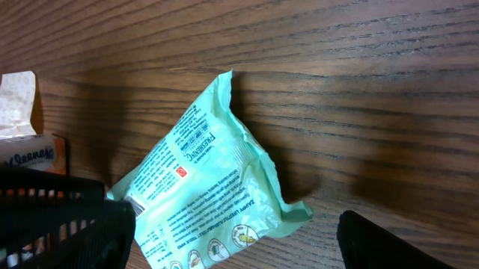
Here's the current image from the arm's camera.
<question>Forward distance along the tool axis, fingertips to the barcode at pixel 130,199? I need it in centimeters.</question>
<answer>4.5 cm</answer>
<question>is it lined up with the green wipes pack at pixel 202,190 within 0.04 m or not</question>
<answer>yes</answer>
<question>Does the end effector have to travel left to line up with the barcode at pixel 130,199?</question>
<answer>yes</answer>
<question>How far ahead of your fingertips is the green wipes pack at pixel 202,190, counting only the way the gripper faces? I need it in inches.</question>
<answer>1.0 in</answer>
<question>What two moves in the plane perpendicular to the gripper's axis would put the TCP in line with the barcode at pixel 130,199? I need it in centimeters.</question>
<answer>left by 6.5 cm; down by 2.6 cm</answer>
